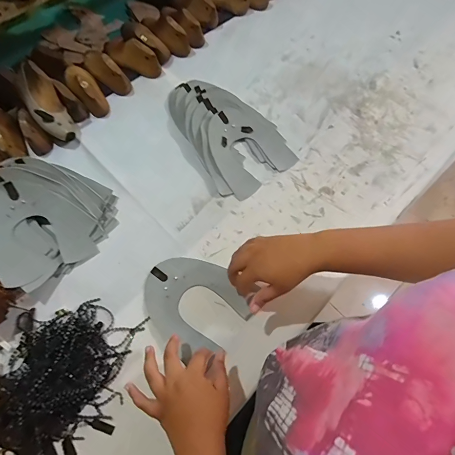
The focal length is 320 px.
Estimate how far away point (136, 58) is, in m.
0.65
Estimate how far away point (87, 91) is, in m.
0.61
